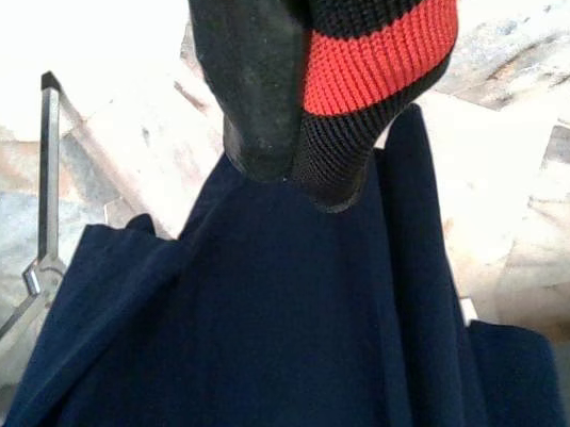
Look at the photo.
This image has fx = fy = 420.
**Question:** How far away from the viewer does the surface at (79,87) sit? Answer in a sentence.
**Answer:** The z-distance from the camera to the surface at (79,87) is 29.1 inches.

**Question:** Depth estimate for the surface at (500,61), please. Tell me briefly.
**Answer:** The surface at (500,61) sits 26.4 inches from the camera.

**Question:** Of the surface at (479,7) and the surface at (537,199), which sits deeper in the scene? Answer in a sentence.
**Answer:** Of the two, the surface at (479,7) and the surface at (537,199), the farther is the surface at (537,199).

**Question:** What distance is the surface at (7,165) from the camera at? Use a full sentence.
**Answer:** The distance from the camera to the surface at (7,165) comes out to 33.5 inches.

